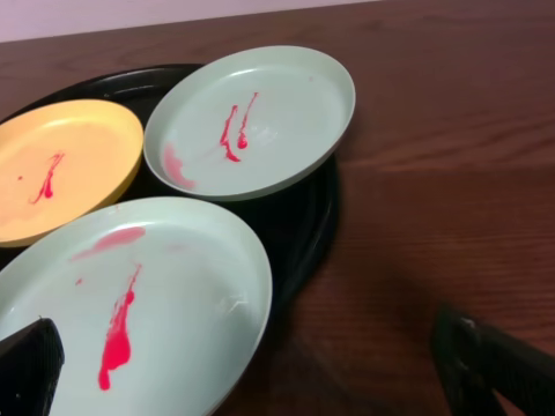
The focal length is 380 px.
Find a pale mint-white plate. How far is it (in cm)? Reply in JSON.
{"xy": [246, 125], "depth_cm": 33.4}
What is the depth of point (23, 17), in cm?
57.8
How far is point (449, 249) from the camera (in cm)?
24.8
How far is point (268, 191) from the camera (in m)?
0.264
